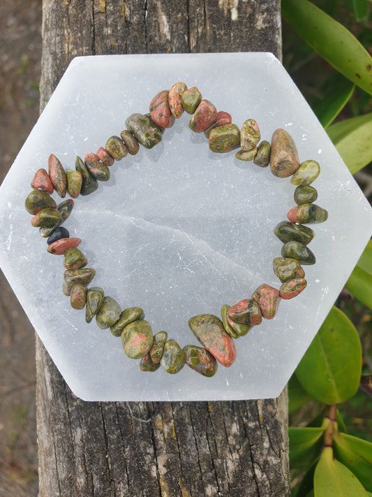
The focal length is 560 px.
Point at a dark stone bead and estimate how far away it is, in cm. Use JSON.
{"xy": [86, 178], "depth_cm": 13.6}
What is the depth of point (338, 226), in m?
0.140
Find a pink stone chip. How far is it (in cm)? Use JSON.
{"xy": [57, 175], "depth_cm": 13.4}
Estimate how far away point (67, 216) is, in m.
0.138
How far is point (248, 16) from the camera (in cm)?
14.1
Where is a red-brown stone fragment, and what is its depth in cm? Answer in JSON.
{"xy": [213, 337], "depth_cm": 13.1}
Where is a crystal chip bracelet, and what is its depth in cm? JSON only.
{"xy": [199, 323], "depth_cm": 13.3}
